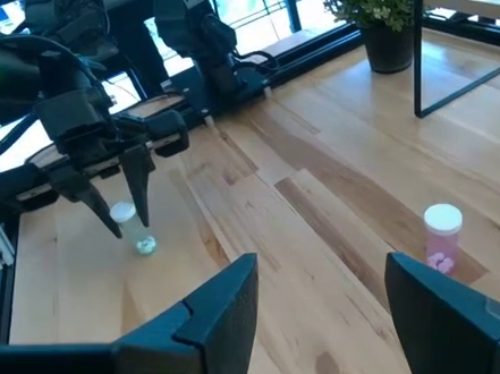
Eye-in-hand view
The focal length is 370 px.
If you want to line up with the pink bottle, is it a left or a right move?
Right
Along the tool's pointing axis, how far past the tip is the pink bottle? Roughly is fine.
About 0.16 m
